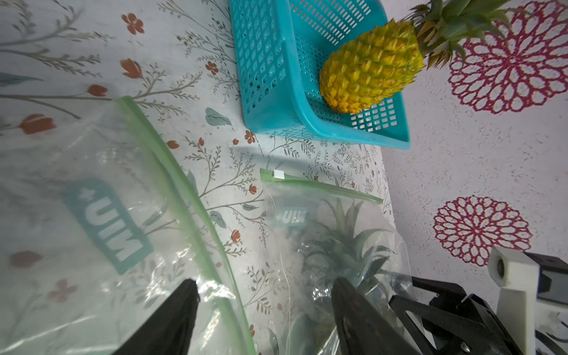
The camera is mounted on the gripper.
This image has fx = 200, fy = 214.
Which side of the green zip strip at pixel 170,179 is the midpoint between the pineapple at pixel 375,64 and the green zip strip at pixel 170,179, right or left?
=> right
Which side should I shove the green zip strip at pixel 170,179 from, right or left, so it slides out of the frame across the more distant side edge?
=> left
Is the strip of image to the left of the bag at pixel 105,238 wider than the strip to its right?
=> no
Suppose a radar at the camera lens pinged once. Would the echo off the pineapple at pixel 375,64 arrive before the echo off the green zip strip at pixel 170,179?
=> no
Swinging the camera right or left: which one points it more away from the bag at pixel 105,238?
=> right
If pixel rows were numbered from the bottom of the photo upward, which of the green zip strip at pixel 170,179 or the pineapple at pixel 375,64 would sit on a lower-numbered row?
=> the green zip strip
